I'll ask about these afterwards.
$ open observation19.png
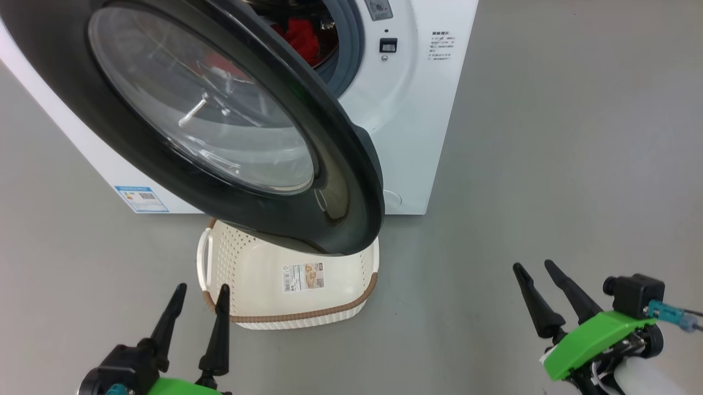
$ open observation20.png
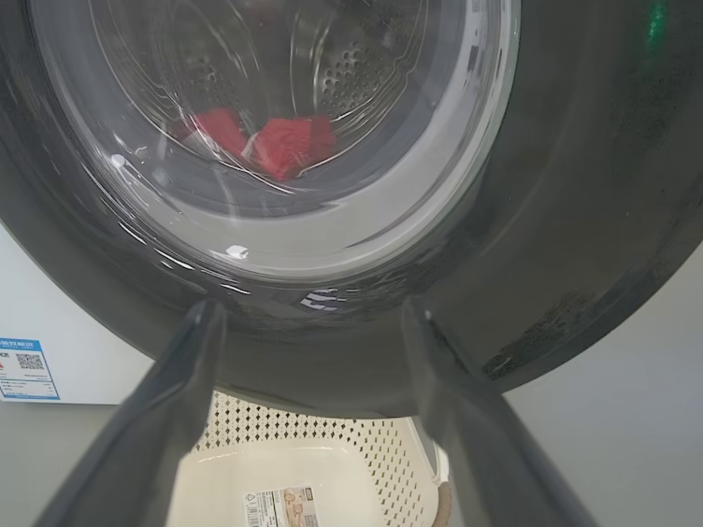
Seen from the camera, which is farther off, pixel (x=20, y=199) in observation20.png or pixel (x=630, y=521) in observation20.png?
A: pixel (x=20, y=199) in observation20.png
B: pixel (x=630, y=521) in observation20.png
B
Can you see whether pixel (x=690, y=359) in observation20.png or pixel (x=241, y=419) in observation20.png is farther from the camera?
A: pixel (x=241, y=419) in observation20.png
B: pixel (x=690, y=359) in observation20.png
B
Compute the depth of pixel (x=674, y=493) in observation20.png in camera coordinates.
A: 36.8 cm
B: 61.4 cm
B
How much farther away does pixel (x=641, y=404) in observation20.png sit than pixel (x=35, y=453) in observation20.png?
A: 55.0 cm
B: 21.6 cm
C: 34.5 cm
B
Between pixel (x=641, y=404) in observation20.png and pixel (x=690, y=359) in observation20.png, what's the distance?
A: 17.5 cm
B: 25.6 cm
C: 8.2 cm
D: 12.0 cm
A
